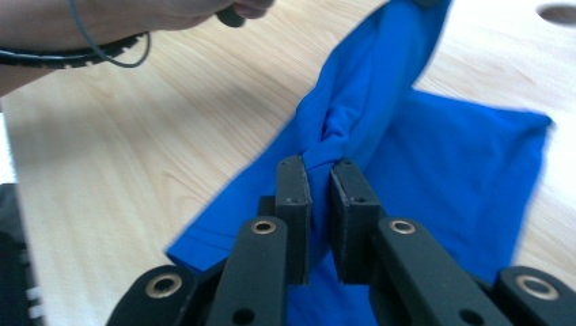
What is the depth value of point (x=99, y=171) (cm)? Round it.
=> roughly 24 cm
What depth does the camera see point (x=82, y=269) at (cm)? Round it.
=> roughly 19 cm
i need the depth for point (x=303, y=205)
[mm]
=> roughly 75 mm
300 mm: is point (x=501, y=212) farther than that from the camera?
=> no
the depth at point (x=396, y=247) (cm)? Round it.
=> roughly 6 cm
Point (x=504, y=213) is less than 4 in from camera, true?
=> no
